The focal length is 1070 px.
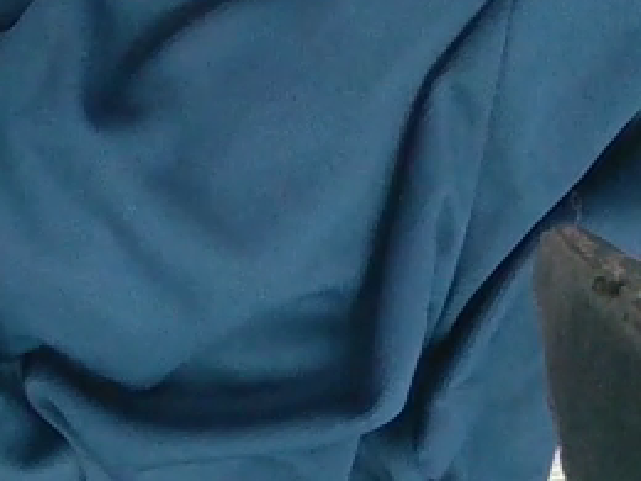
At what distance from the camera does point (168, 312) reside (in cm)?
27.1

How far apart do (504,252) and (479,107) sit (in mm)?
48

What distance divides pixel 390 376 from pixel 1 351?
0.106 metres

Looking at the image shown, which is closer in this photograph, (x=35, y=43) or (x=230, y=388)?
(x=35, y=43)

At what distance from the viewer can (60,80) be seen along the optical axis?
0.785 ft

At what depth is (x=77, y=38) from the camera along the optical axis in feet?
0.790

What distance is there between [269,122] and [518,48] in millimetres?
71

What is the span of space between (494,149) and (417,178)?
0.081 feet

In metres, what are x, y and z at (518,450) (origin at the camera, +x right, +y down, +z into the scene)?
(0.066, 0.068, 0.369)

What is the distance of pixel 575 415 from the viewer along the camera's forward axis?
133mm

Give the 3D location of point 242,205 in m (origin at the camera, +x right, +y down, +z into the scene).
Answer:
(-0.019, -0.009, 0.264)

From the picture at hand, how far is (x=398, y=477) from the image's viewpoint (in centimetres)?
33.4

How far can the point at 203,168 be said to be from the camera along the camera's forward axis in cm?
25.7

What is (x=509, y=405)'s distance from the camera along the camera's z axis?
35.4cm

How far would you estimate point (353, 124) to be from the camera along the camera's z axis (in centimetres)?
27.2

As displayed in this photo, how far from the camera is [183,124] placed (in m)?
0.253

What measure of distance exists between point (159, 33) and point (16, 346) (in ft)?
0.319

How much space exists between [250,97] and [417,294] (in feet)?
0.235

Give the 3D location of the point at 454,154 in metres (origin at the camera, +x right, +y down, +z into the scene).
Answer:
(0.036, -0.024, 0.293)
